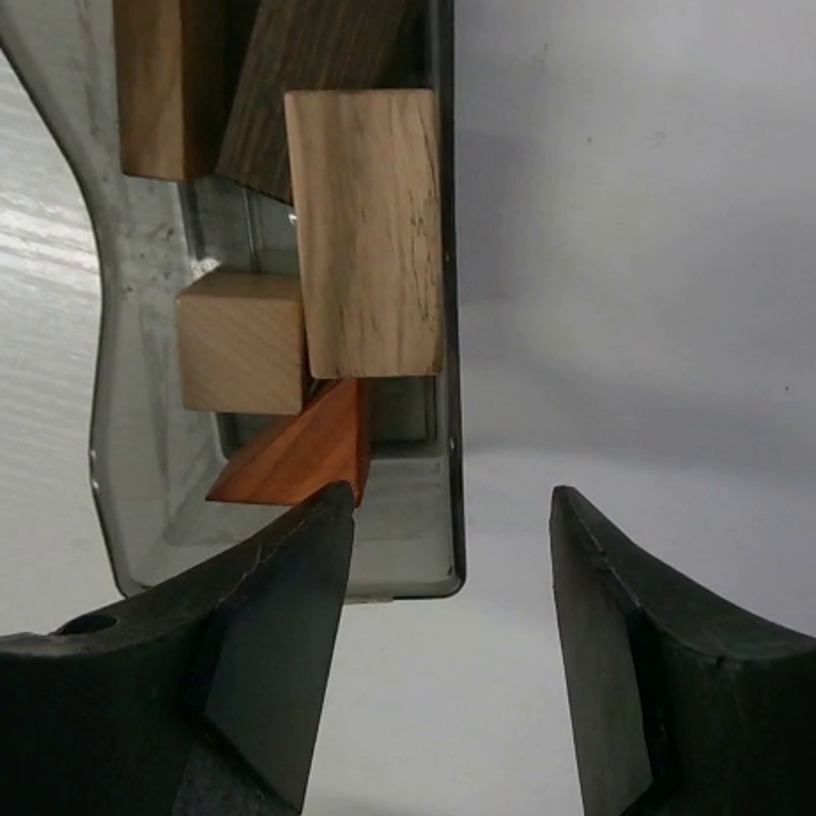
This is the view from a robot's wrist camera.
Q: Suppose the image is cut down the middle and the two halves trade places. Would the small tan cube at (243,340) then sit in the right-hand half? Format: JSON
A: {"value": "yes"}
Q: With y growing downward, would a filter keeping objects whose y is greater than the y of the reddish-brown wedge keep the dark block at (328,45)? Format: JSON
A: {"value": "no"}
Q: Which side of the small tan cube at (243,340) would you tap to send it toward the middle of the picture, left or right? Format: JSON
A: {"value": "left"}
Q: If the image is read out row by row starting from the top, is the long tan block at (363,230) reached before the reddish-brown wedge? Format: JSON
A: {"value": "yes"}
